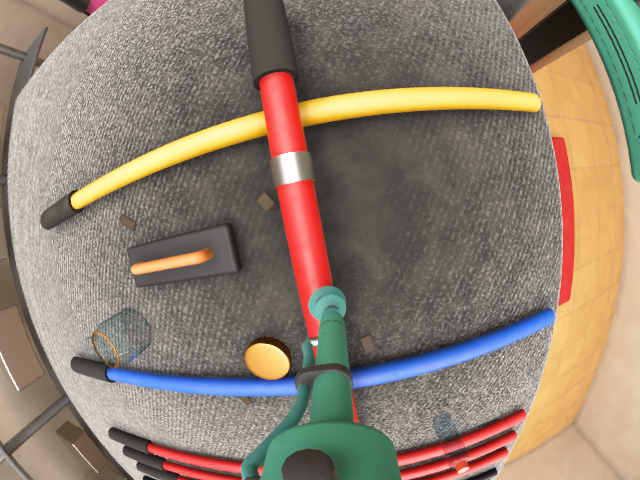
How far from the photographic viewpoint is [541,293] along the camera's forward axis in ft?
0.840

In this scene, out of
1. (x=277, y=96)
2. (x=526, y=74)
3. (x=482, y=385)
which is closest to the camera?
(x=277, y=96)

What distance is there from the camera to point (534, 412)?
1.105m

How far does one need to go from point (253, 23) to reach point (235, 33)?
87 mm

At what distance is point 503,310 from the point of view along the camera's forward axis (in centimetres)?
26.2

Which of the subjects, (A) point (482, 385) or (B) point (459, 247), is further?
(A) point (482, 385)

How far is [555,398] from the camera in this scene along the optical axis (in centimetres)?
108.6

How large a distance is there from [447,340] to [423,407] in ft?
0.393

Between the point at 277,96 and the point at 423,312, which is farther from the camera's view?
the point at 423,312

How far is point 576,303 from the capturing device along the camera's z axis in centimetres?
97.1

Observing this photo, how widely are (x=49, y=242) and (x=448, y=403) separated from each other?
2.500 ft

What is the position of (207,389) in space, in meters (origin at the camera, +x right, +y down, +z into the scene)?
(-0.150, 0.199, 0.269)

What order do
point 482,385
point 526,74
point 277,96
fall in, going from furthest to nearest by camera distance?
point 482,385 → point 526,74 → point 277,96

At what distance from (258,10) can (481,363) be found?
50.4 centimetres

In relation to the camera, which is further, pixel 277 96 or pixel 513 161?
pixel 513 161

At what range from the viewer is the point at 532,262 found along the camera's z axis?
0.251 m

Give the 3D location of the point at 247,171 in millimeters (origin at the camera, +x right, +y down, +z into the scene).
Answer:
(-77, -73, 252)

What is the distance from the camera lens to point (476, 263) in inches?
10.04

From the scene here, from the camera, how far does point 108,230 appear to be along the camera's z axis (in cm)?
27.1

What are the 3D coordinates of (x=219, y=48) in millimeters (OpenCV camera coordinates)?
(-125, -239, 231)

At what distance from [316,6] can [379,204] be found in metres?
0.267

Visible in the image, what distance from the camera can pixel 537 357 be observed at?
27.1cm

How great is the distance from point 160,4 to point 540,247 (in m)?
0.685
